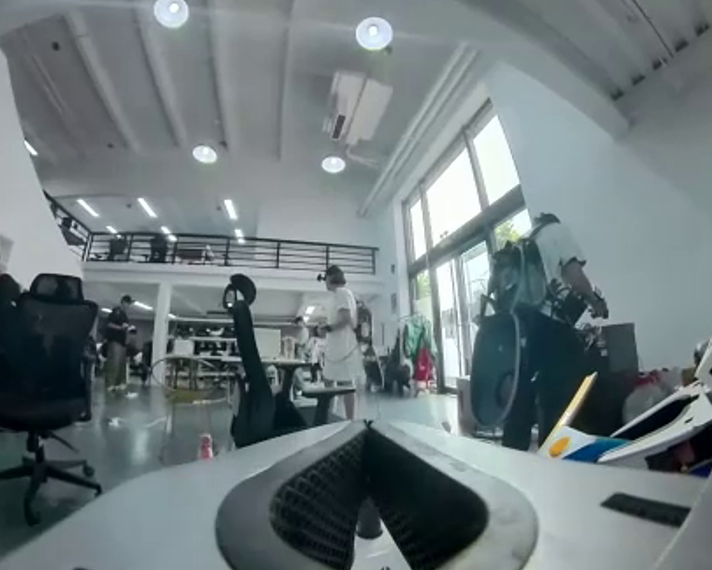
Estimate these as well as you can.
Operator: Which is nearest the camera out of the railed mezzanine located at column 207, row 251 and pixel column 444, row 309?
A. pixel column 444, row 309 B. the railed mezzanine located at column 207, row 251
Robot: A
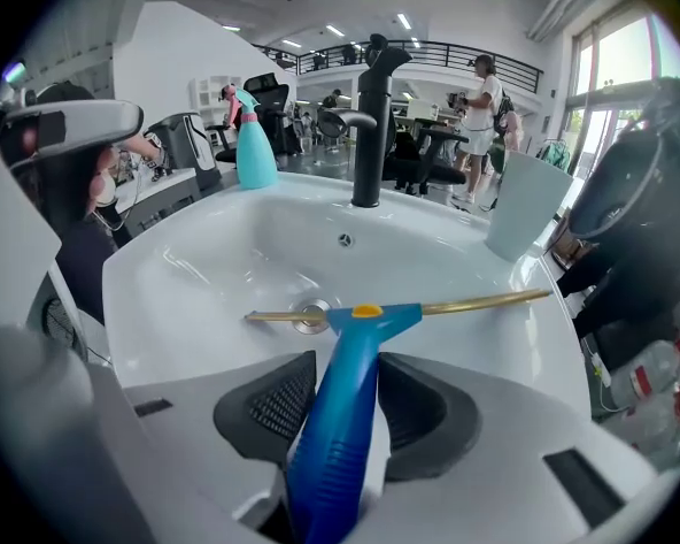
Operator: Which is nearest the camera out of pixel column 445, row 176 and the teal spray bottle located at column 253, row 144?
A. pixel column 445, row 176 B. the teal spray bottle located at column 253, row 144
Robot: B
